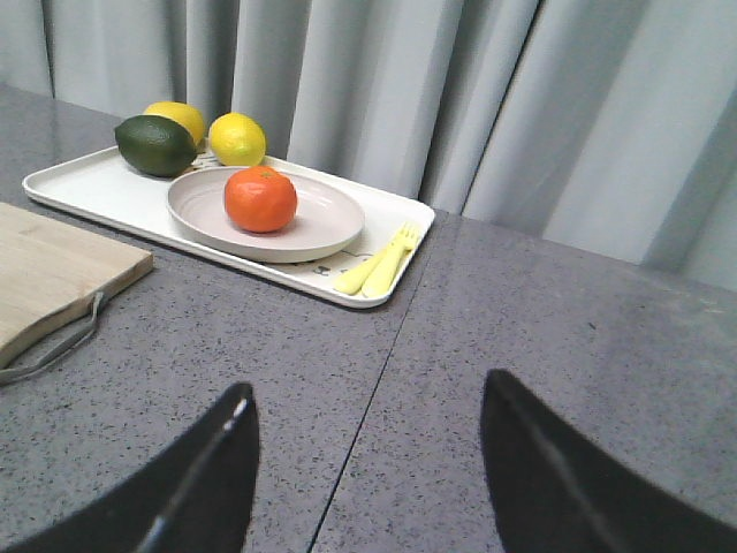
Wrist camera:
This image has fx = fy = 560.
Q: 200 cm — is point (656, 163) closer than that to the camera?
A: yes
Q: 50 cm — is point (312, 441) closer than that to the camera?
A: yes
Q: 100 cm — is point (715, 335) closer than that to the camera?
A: yes
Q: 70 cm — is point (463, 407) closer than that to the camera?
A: yes
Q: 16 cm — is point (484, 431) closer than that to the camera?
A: yes
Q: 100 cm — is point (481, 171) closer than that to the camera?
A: yes
